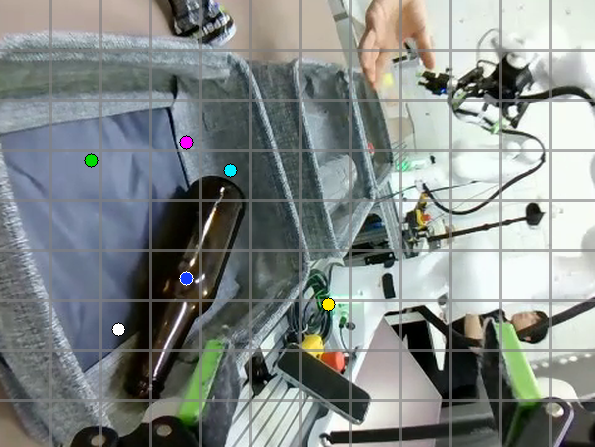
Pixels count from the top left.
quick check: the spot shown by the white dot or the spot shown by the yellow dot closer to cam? the spot shown by the white dot
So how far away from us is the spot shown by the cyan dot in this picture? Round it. 44 cm
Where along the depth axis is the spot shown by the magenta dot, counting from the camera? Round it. 42 cm
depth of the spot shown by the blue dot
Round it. 33 cm
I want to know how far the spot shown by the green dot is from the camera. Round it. 30 cm
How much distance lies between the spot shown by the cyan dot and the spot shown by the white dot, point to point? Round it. 20 cm
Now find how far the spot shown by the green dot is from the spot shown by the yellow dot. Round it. 77 cm
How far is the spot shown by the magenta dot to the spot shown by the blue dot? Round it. 15 cm
